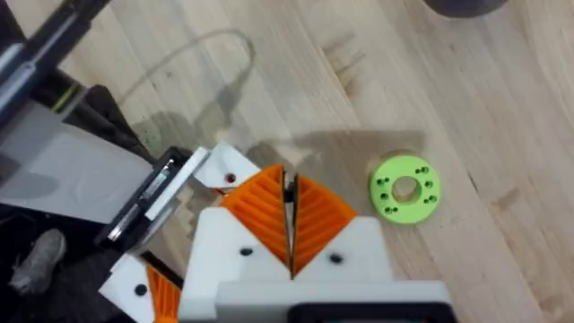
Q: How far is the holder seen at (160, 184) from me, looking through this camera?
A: 25.8 centimeters
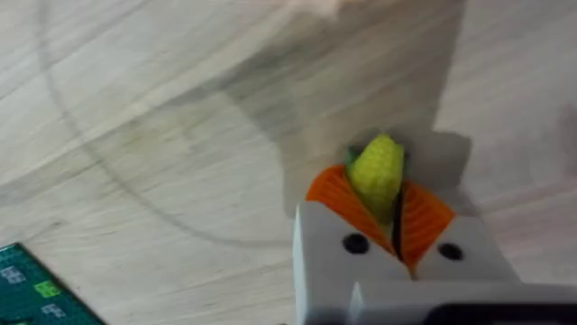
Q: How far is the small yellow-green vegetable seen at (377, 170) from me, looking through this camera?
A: 18.2 centimeters
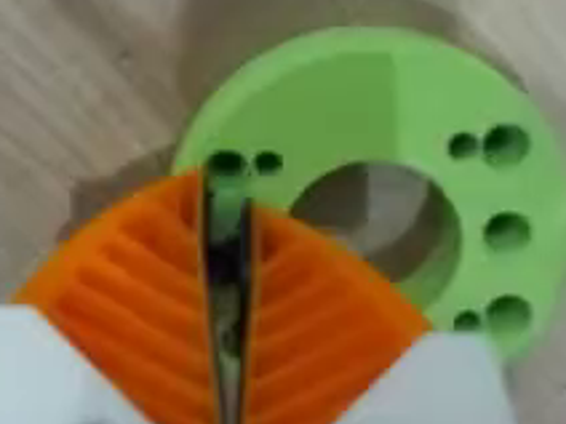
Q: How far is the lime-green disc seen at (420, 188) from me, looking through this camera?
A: 21.3 centimeters
